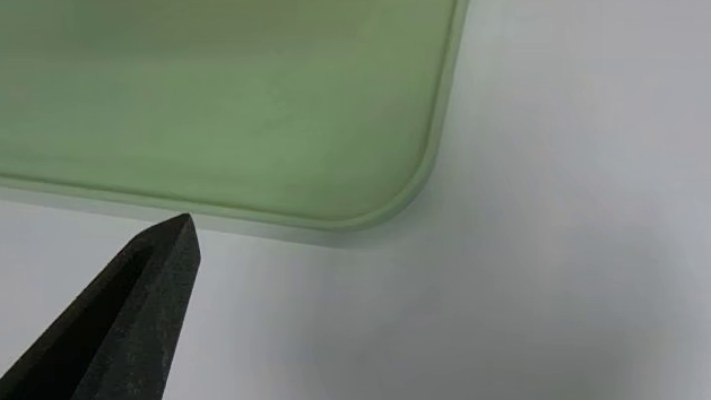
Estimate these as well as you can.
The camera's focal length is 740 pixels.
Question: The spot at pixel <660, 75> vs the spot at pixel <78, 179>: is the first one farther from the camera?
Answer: No

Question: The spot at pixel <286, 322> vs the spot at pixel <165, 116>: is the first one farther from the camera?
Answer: No

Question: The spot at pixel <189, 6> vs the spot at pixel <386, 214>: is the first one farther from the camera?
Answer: Yes

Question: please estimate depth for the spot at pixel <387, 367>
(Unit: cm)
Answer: 24.5 centimetres

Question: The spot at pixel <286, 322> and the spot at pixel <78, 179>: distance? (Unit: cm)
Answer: 11.2 centimetres

